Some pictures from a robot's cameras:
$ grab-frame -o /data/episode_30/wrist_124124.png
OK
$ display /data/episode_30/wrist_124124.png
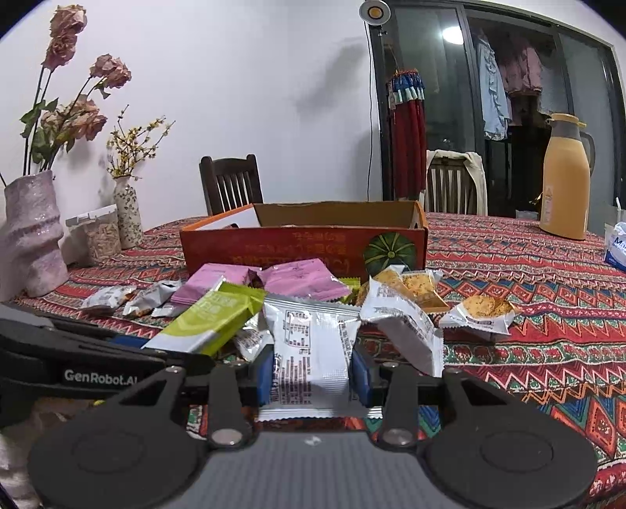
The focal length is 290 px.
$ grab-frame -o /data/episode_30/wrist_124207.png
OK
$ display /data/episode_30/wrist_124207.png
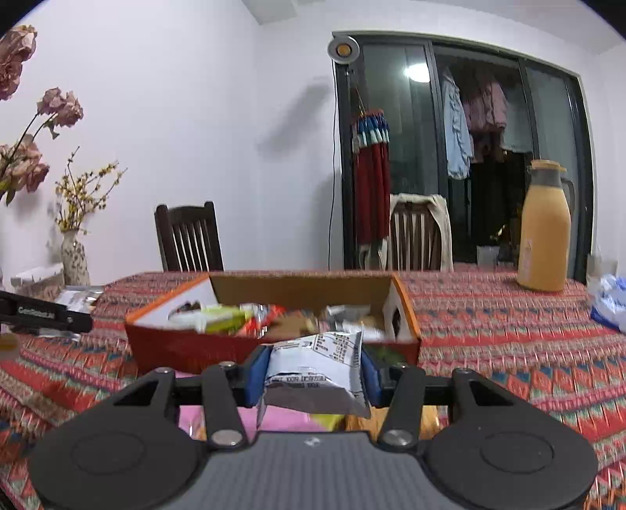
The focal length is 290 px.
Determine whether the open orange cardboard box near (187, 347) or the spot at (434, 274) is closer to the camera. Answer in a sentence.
I'd say the open orange cardboard box near (187, 347).

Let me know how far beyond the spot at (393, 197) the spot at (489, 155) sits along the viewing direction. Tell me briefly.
About 110.0 cm further away.

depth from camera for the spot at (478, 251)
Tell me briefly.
337.1 cm.

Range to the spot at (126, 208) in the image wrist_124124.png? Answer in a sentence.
It's about 62.1 cm away.

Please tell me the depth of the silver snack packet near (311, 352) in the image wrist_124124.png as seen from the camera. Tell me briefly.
Depth: 13.7 cm.

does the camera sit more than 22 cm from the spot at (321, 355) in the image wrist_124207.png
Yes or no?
No.

